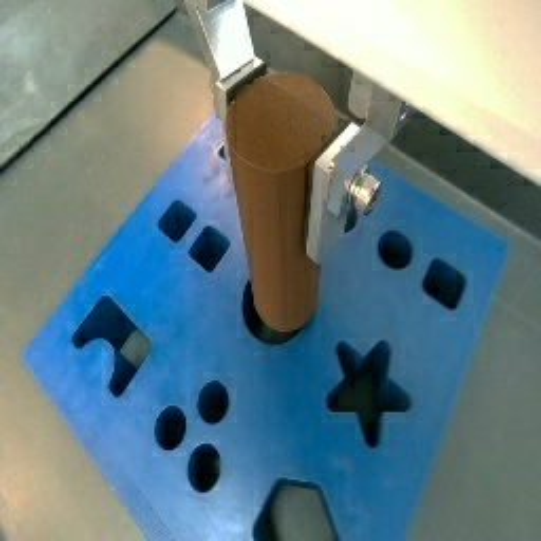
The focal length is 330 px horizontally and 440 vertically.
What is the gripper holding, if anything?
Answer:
It is holding a brown cylinder between its metal fingers.
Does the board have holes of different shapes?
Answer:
Yes, several different shapes
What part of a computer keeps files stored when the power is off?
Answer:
The storage drive
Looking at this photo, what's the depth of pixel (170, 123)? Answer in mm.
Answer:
Roughly 355 mm from the viewpoint.
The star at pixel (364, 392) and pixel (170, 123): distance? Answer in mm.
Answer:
The distance is about 280 mm.
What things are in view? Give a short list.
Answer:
Metal gripper fingers, a brown cylinder, a blue board with cutouts, a grey surface
